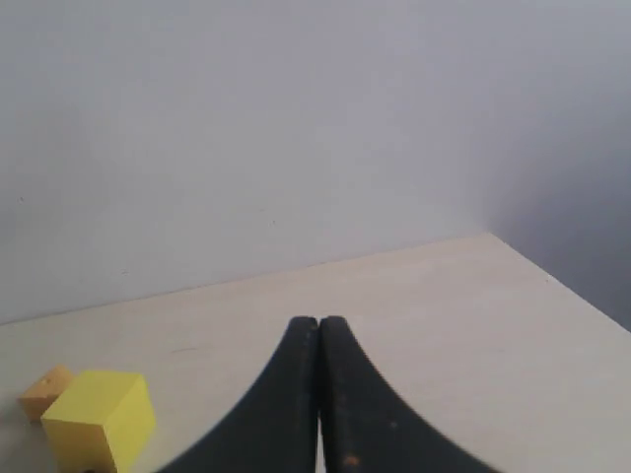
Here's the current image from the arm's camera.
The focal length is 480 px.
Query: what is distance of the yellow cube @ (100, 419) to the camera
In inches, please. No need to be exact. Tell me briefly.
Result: In this image, the depth of the yellow cube @ (100, 419) is roughly 15 inches.
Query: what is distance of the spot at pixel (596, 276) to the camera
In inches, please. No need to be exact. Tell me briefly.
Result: In this image, the depth of the spot at pixel (596, 276) is roughly 34 inches.
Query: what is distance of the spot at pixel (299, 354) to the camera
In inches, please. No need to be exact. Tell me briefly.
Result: In this image, the depth of the spot at pixel (299, 354) is roughly 4 inches.
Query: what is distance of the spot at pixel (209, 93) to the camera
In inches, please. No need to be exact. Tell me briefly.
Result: In this image, the depth of the spot at pixel (209, 93) is roughly 23 inches.
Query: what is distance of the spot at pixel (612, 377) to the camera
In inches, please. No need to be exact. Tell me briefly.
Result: In this image, the depth of the spot at pixel (612, 377) is roughly 18 inches.
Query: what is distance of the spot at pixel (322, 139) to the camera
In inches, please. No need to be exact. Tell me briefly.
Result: In this image, the depth of the spot at pixel (322, 139) is roughly 25 inches.
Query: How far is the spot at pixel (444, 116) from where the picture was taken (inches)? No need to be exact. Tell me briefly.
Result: The spot at pixel (444, 116) appears at a camera distance of 26 inches.
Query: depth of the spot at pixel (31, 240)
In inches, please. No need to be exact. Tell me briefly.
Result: Looking through the camera, the spot at pixel (31, 240) is about 24 inches away.
